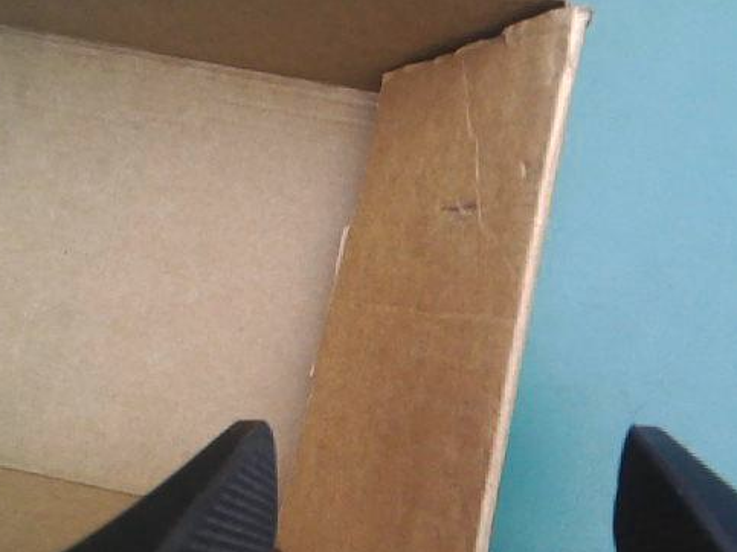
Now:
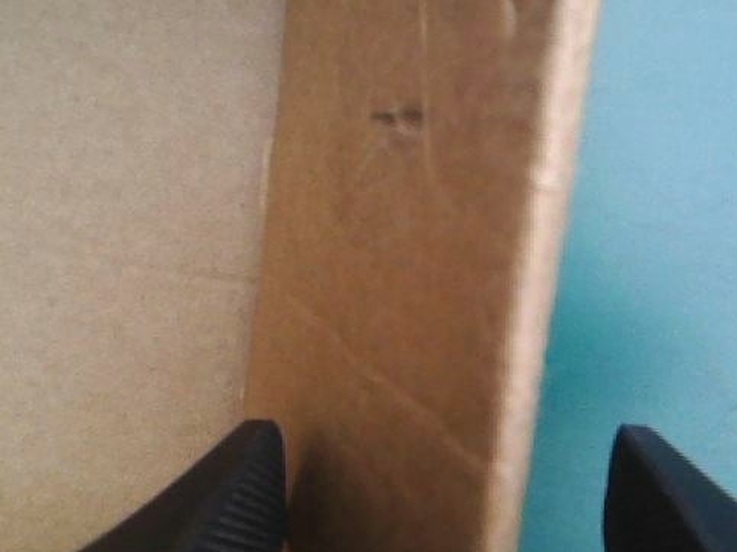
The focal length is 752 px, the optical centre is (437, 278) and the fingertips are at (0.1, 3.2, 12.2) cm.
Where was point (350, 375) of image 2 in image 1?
[424, 322]
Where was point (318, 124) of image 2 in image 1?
[397, 215]
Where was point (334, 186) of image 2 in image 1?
[412, 242]
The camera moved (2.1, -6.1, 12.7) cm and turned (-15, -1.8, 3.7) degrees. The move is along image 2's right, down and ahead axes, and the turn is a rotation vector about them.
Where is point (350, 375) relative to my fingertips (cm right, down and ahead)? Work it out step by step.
Same point in image 1: (424, 322)
Lens distortion: small
With the camera's turn undone = (424, 322) rotated by (15, 1.8, -3.7) degrees = (444, 123)
Parallax in y = 123 - 375 = -252 px
Pixels from centre = 123 - 278 = -155 px
Depth = (focal length × move down - pixels from centre × move ahead) / parallax = (752 × (-6.1) - (-155) × 12.7) / (-252) = (-4587.2 - (-1968.5)) / (-252) = -2618.7 / (-252) = 10.4 cm
Right of the camera = (x - centre x) × depth / focal length = (350 - 437) × 10.4 / 752 = -1.2 cm
Down from the camera = (y - centre y) × depth / focal length = (375 - 278) × 10.4 / 752 = 1.3 cm
From the fingertips = (right, down, depth) - fingertips = (-1.2, 1.3, 10.4) - (0.1, 3.2, 12.2) = (-1.3, -1.9, -1.8) cm
Between the fingers? no
